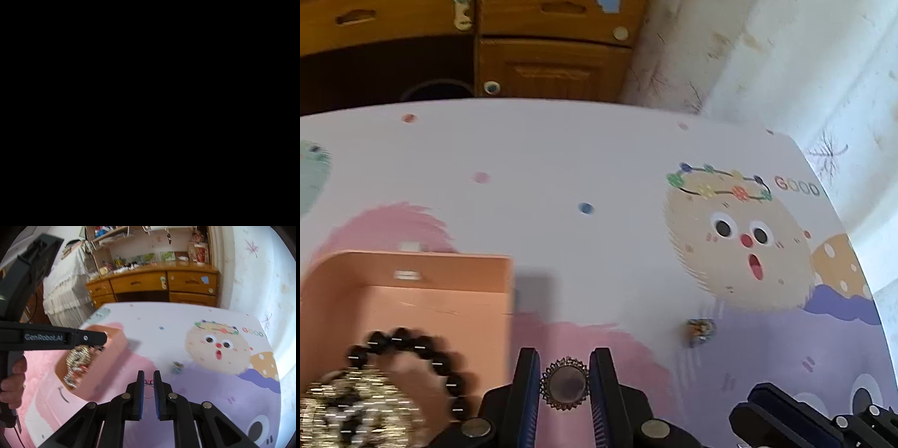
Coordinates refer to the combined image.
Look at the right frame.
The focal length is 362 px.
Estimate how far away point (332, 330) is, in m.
0.198
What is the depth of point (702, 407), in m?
0.225
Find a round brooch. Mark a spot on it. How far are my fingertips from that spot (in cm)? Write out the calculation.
Where the fingertips would meet: at (557, 363), depth ≈ 13.1 cm
Round brooch: at (565, 383), depth ≈ 12.5 cm
Ahead = object depth - fingertip depth = 12.5 - 13.1 = -0.6 cm
Right of the fingertips ≈ 0.3 cm
Down from the fingertips ≈ 0.6 cm
Distance = √(ahead² + right² + down²) = √((-0.6)² + 0.3² + 0.6²) = 0.9 cm
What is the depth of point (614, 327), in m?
0.245
